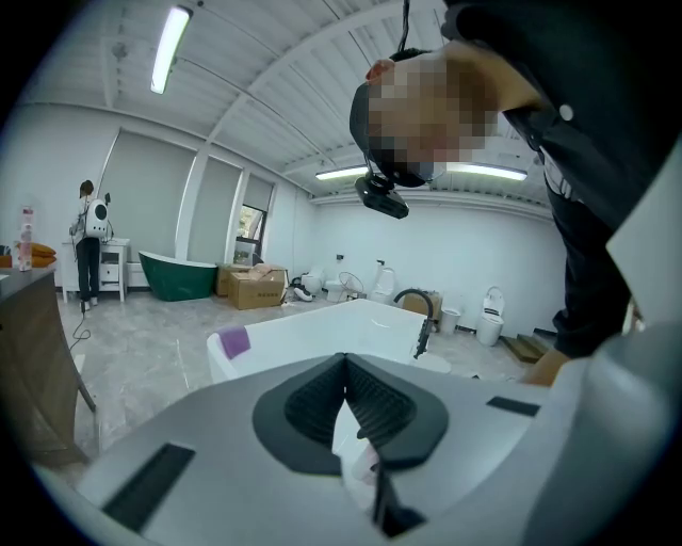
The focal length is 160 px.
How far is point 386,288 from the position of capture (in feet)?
10.983

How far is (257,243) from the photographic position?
145.53 inches

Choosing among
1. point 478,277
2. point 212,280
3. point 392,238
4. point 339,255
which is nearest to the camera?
point 212,280

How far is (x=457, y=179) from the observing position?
2.439 metres

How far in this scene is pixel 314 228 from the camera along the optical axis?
4.789 metres

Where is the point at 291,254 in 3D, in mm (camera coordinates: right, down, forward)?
(-1352, -512, 4265)

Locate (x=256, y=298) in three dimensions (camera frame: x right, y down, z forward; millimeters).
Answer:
(-1297, 383, 2285)

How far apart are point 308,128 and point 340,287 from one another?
10.032ft

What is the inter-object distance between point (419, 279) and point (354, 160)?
274.6 centimetres

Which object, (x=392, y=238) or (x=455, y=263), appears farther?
(x=392, y=238)

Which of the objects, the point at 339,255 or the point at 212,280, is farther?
the point at 339,255

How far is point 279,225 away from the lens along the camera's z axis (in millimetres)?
3798

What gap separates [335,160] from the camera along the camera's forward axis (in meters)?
2.505

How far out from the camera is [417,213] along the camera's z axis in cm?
324.1

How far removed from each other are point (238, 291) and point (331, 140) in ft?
9.148

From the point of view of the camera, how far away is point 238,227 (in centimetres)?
295.1

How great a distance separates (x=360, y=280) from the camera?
4005 millimetres

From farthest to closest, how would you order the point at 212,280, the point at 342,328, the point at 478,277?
the point at 478,277 → the point at 212,280 → the point at 342,328

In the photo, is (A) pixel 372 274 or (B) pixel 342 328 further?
(A) pixel 372 274

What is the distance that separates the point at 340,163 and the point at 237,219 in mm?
2382

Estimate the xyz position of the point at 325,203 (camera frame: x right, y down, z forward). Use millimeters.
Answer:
(-441, -2000, 4365)

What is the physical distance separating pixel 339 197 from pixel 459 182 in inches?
106.66

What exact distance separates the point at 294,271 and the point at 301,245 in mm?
755
